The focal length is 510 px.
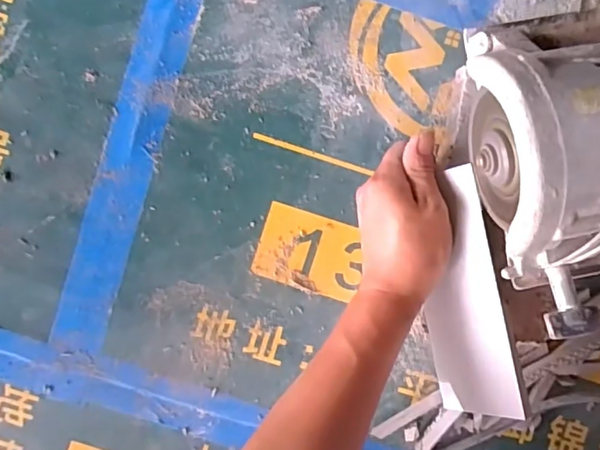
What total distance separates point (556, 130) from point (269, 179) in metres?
0.249

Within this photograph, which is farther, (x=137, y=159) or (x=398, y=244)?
(x=137, y=159)

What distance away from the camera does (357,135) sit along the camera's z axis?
0.436 metres

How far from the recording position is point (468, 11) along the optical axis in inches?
16.46

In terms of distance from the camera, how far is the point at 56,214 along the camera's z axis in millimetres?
448

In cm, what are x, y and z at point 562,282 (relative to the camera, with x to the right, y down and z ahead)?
(15.1, 3.2, 28.7)

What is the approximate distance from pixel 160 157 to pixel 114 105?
2.33 inches

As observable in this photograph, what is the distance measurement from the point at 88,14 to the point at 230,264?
0.801ft

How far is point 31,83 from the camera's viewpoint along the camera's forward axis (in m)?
0.438

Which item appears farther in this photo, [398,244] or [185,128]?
[185,128]

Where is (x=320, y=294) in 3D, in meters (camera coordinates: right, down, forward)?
(0.019, 0.060, 0.450)

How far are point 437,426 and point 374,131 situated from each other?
0.867 feet

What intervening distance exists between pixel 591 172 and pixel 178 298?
336mm

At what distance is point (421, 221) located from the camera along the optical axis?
344mm

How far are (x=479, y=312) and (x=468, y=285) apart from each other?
0.80 inches

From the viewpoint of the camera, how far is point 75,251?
45.0 cm

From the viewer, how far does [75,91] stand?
17.25 inches

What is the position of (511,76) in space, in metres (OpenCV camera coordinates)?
(0.112, -0.078, 0.258)

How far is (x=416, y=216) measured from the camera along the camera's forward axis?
0.344 meters

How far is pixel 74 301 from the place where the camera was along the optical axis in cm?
45.5

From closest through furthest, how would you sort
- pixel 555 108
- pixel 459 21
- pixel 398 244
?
pixel 555 108 < pixel 398 244 < pixel 459 21

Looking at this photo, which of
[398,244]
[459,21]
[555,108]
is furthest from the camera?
[459,21]

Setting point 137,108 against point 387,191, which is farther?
point 137,108
